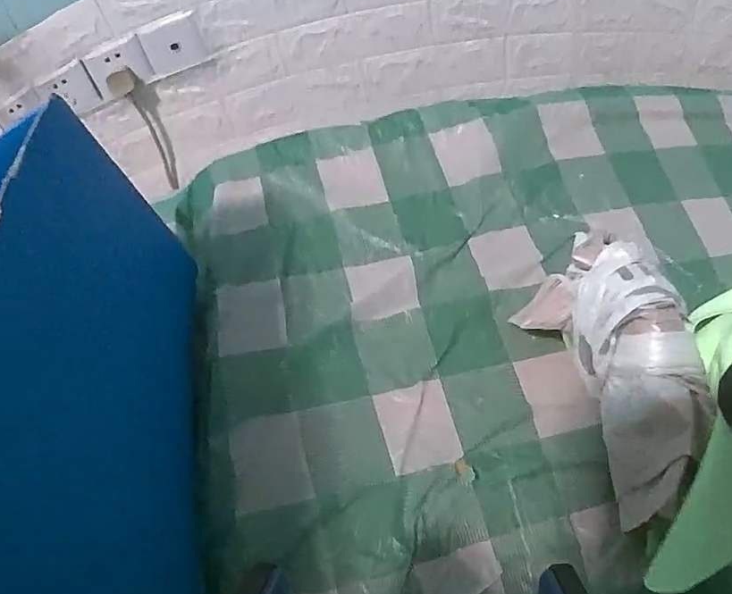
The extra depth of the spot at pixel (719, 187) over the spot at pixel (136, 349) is 77 mm.
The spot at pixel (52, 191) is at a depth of 148 mm.
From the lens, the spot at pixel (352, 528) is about 176 mm away.
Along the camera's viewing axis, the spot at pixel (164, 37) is 631 mm out.
